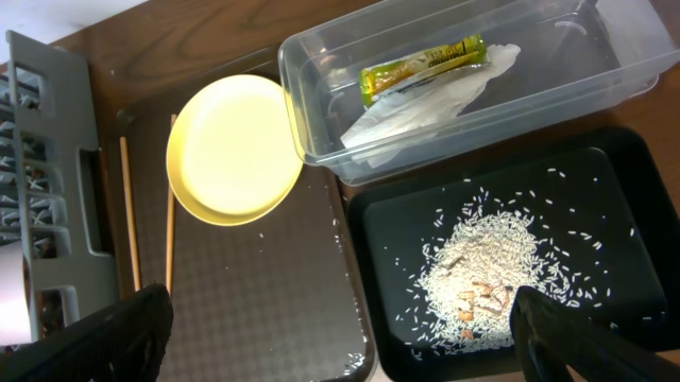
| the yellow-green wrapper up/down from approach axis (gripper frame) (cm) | up by 4.8 |
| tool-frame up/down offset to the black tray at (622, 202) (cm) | down by 7.3 |
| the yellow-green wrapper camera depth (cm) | 35.8 |
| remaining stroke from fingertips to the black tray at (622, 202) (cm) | 21.8 |
